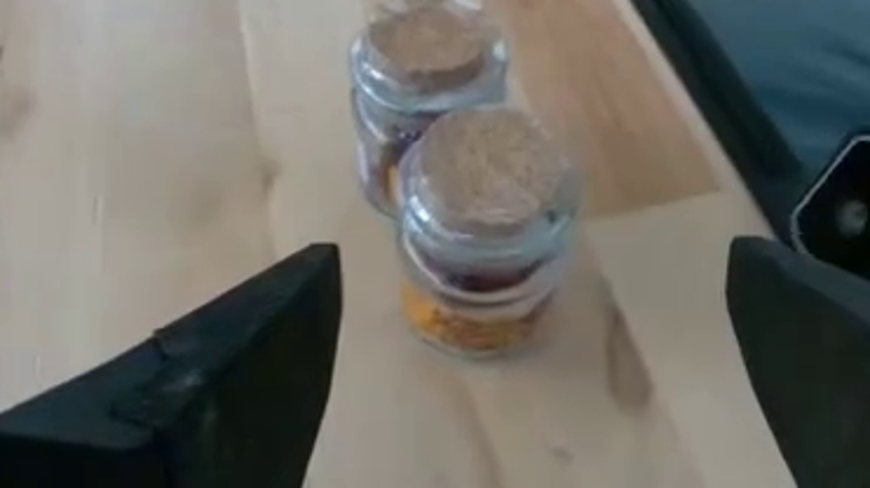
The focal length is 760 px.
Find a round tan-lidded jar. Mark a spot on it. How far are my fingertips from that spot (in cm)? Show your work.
Where the fingertips would meet: pixel (535, 270), depth ~ 11.0 cm
Round tan-lidded jar: pixel (425, 50), depth ~ 18.2 cm
Forward = object depth - fingertip depth = 18.2 - 11.0 = 7.2 cm
Right of the fingertips ~ -1.9 cm
Down from the fingertips ~ -4.0 cm
Distance = sqrt(forward**2 + right**2 + down**2) = sqrt(7.2**2 + (-1.9)**2 + (-4.0)**2) = 8.5 cm
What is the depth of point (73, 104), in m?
0.247
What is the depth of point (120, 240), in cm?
21.6
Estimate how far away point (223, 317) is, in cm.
7.8
